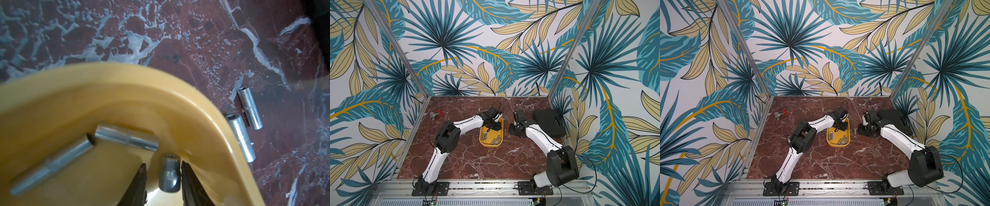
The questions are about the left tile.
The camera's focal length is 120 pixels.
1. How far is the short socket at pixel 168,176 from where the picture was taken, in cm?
8.5 centimeters.
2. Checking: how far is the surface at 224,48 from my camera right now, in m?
0.130 meters.
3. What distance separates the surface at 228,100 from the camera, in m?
0.131 meters.
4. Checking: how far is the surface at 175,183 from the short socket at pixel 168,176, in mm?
7 millimeters.
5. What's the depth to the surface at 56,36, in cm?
8.3 centimeters.
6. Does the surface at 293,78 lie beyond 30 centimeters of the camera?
No.
